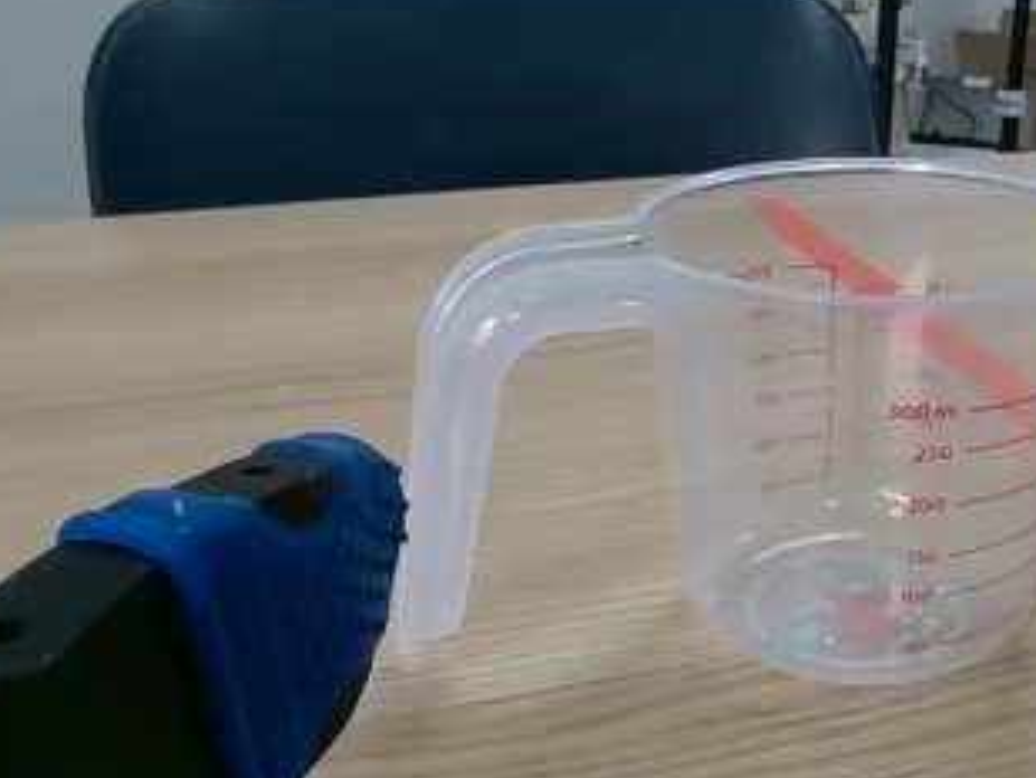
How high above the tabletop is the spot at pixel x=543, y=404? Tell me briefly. It's 0.0cm up.
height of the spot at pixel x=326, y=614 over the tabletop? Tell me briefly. Its height is 9.3cm.
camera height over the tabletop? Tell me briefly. The camera is at 15.0cm.
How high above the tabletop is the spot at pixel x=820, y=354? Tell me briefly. It's 7.5cm up.
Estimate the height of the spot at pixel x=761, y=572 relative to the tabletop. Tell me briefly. It's 2.5cm up.
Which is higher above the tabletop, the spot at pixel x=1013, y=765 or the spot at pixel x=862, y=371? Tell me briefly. It's the spot at pixel x=862, y=371.
